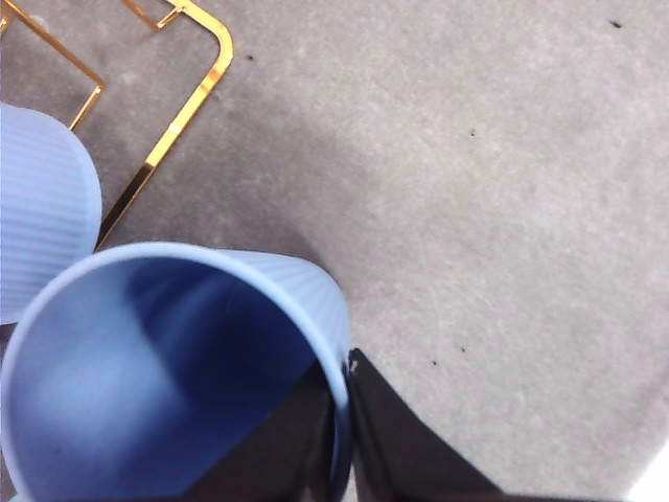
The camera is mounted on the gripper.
Estimate how far from the lens point (186, 212) is. A rough figure will do. 224 mm
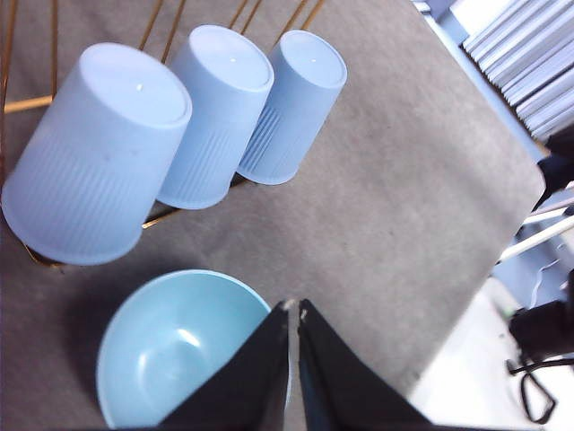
Estimate how far from the lens point (421, 139) is. A rough figure will do. 638 mm
